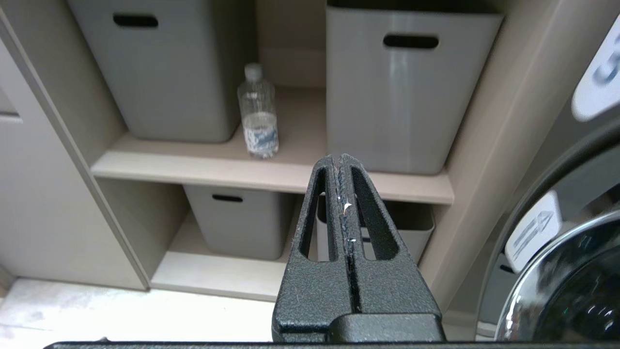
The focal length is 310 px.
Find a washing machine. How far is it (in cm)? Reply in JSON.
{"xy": [550, 298], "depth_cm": 31.2}
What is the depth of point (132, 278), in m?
0.833
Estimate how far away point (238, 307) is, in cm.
85.5
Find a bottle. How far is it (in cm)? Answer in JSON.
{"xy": [257, 91], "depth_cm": 57.0}
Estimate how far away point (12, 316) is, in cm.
81.8
